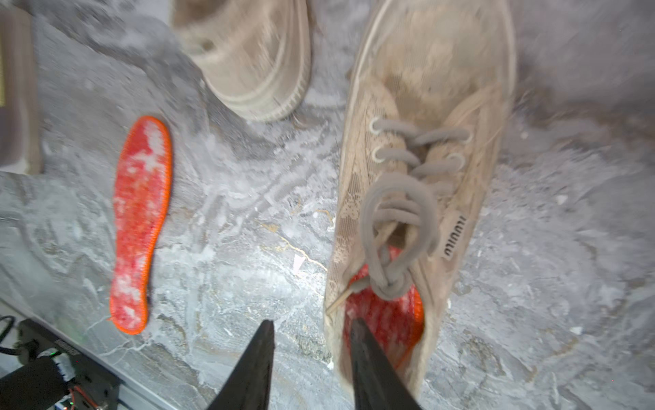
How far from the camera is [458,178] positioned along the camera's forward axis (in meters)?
0.12

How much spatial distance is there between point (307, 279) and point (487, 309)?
0.473ft

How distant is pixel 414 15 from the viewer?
126 mm

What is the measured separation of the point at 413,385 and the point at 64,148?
1.420ft

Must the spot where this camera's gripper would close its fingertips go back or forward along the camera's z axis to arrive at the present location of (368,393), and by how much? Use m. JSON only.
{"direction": "back", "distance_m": 0.023}

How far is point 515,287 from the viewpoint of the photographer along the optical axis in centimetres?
16.7

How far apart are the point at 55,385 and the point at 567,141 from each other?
1.873 ft

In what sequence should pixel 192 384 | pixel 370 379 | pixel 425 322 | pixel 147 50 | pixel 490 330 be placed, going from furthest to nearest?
pixel 192 384, pixel 147 50, pixel 490 330, pixel 425 322, pixel 370 379

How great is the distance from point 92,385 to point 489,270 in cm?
48.0

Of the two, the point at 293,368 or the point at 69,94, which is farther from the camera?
the point at 69,94

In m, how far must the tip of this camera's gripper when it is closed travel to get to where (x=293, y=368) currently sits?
0.17

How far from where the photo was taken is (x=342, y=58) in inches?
7.27

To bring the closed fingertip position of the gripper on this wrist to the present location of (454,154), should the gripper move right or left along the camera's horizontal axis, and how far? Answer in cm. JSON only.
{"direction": "right", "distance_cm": 7.3}

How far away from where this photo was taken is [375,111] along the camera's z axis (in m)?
0.14

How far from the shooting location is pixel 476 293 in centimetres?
17.5

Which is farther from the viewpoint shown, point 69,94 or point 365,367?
point 69,94

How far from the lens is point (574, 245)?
0.15 metres

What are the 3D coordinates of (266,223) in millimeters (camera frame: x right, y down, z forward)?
(-45, 19, 219)

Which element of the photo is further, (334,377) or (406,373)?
(334,377)

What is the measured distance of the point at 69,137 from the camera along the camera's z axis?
28.4cm

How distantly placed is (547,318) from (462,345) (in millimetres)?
60

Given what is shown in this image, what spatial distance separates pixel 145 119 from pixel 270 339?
0.839 ft

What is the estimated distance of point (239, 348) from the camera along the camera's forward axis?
0.24 m

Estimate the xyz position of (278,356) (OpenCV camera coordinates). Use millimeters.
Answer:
(-36, 144, 230)

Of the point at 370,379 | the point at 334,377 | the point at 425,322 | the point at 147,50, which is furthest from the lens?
the point at 147,50

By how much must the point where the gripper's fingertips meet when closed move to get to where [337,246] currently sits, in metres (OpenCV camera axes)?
(0.013, -0.027, 0.039)

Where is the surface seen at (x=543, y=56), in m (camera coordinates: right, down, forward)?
(0.151, -0.089, 0.150)
